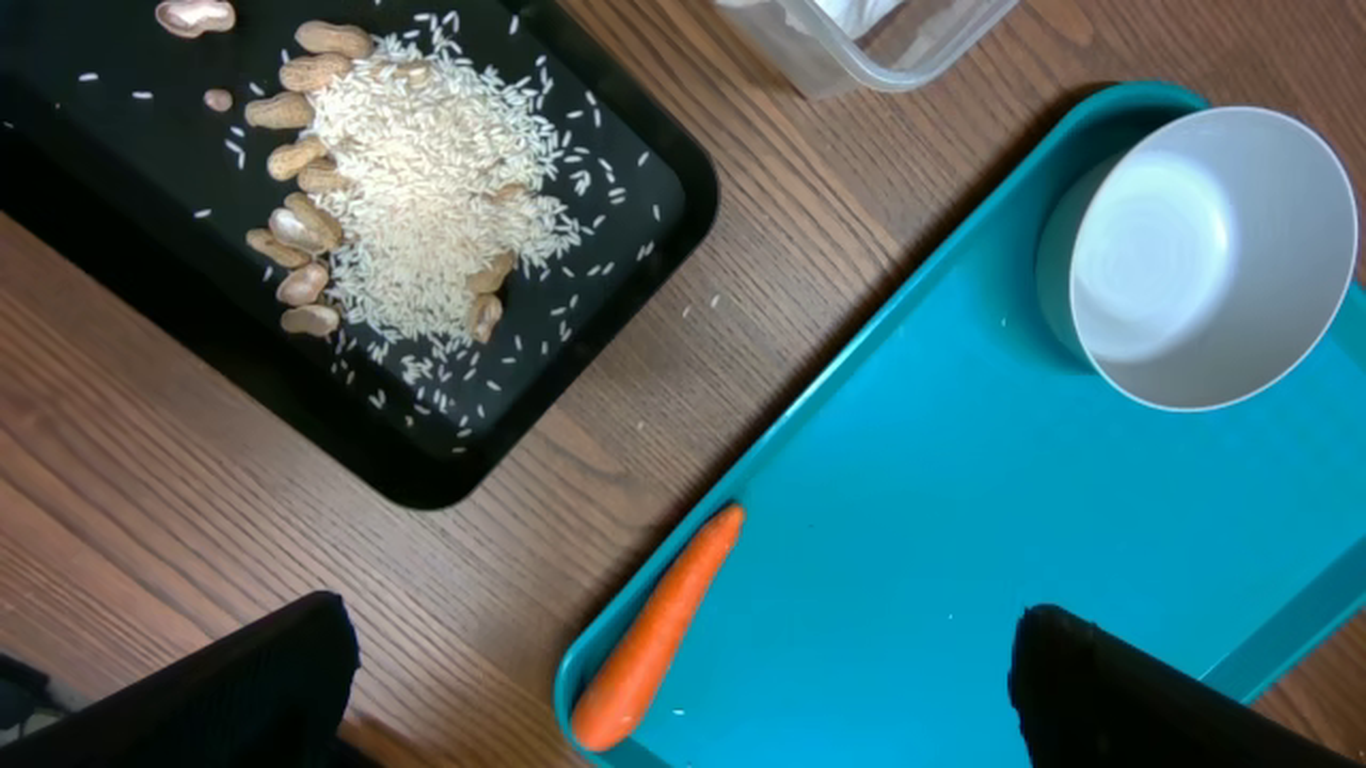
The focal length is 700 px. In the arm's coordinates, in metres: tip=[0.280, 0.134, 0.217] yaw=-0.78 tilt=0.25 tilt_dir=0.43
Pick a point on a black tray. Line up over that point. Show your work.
Black tray: pixel (107, 152)
Where the gripper would land: (637, 351)
Offset right in the picture ≈ -0.212 m
Offset up in the picture ≈ 0.082 m
Picture right, in the arm's axes = (cos(yaw), sin(yaw)) = (cos(-0.78), sin(-0.78)) = (0.711, -0.703)
Picture up, in the arm's axes = (-sin(yaw), cos(yaw)) = (0.703, 0.711)
Move = offset right × picture right + offset up × picture up = -0.212 × (0.711, -0.703) + 0.082 × (0.703, 0.711) = (-0.093, 0.207) m
New position = tip + move = (0.280, 0.134) + (-0.093, 0.207) = (0.187, 0.341) m
Distance to move = √((-0.093)² + 0.207²) = 0.227 m
Lined up already (within 0.02 m)? 0.227 ≥ 0.02, so no
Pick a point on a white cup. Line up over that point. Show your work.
White cup: pixel (1198, 244)
Where the gripper would land: (637, 351)
Offset right in the picture ≈ 0.256 m
Offset up in the picture ≈ 0.052 m
Picture right, in the arm's axes = (cos(yaw), sin(yaw)) = (cos(-0.78), sin(-0.78)) = (0.711, -0.703)
Picture up, in the arm's axes = (-sin(yaw), cos(yaw)) = (0.703, 0.711)
Move = offset right × picture right + offset up × picture up = 0.256 × (0.711, -0.703) + 0.052 × (0.703, 0.711) = (0.219, -0.143) m
New position = tip + move = (0.280, 0.134) + (0.219, -0.143) = (0.499, -0.009) m
Distance to move = √(0.219² + (-0.143)²) = 0.262 m
Lined up already (within 0.02 m)? 0.262 ≥ 0.02, so no
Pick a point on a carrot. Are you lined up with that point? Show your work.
Carrot: pixel (613, 702)
Where the gripper would land: (637, 351)
Offset right in the picture ≈ -0.012 m
Offset up in the picture ≈ -0.160 m
Picture right, in the arm's axes = (cos(yaw), sin(yaw)) = (cos(-0.78), sin(-0.78)) = (0.711, -0.703)
Picture up, in the arm's axes = (-sin(yaw), cos(yaw)) = (0.703, 0.711)
Move = offset right × picture right + offset up × picture up = -0.012 × (0.711, -0.703) + (-0.160) × (0.703, 0.711) = (-0.121, -0.105) m
New position = tip + move = (0.280, 0.134) + (-0.121, -0.105) = (0.159, 0.029) m
Distance to move = √((-0.121)² + (-0.105)²) = 0.160 m
Lined up (within 0.02 m)? 0.160 ≥ 0.02, so no
